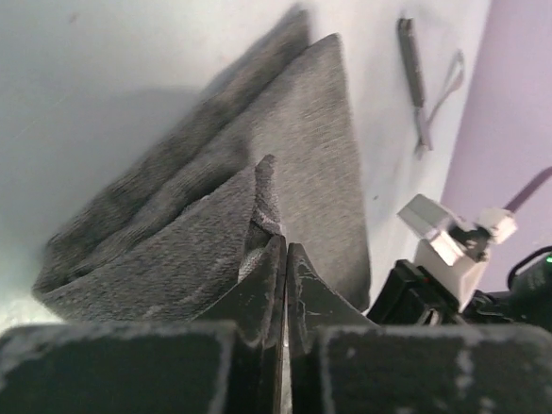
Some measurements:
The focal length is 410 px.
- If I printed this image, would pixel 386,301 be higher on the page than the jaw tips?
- No.
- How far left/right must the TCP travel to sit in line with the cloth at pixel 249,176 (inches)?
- That's 0.5 inches left.
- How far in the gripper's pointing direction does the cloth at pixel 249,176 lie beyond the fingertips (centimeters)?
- 1.8 centimeters or so.
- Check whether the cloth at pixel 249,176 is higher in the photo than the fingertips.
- Yes.
